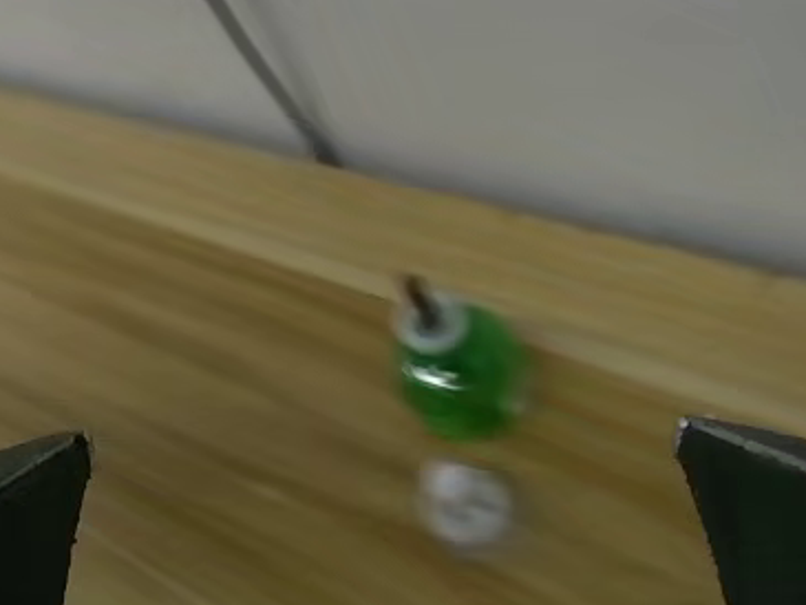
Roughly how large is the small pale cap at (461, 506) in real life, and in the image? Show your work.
Physical size: about 3.2 cm
Edges: (421, 502), (516, 512)
Size in pixels = sqrt((516 - 421)^2 + (512 - 502)^2) = 96 px
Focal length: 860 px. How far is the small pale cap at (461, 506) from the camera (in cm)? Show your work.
Distance from the camera = focal length * physical size / size in pixels = 860 * 3.2 / 96 = 28.7 cm
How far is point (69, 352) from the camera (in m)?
0.407
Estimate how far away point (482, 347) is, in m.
0.286
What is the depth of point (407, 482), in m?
0.304
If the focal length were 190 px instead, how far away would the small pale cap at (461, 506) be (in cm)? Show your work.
Distance from the camera = focal length * physical size / size in pixels = 190 * 3.2 / 96 = 6.3 cm
